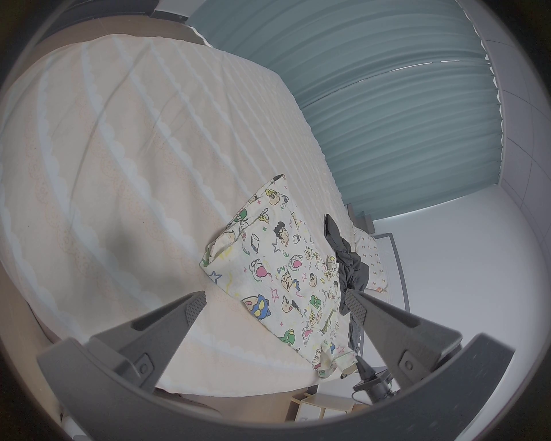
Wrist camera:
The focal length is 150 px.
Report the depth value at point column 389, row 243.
150.7 centimetres.
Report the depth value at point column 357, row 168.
145.3 centimetres.
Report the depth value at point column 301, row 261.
37.5 centimetres.
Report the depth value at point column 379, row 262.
133.7 centimetres.
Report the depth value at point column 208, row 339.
14.4 centimetres.
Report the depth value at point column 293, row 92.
110.5 centimetres.
